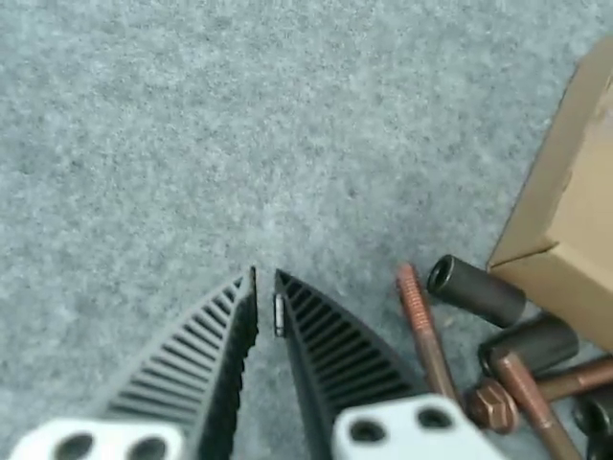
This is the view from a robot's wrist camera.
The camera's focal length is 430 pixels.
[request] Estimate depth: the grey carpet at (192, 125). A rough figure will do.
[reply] 18 centimetres from the camera.
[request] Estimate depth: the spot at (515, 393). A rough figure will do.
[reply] 15 centimetres from the camera.
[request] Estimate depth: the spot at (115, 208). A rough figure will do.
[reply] 17 centimetres from the camera.
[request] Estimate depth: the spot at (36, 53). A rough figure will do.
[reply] 18 centimetres from the camera.
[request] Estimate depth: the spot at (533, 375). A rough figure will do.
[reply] 16 centimetres from the camera.
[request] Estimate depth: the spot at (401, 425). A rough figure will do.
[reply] 7 centimetres from the camera.
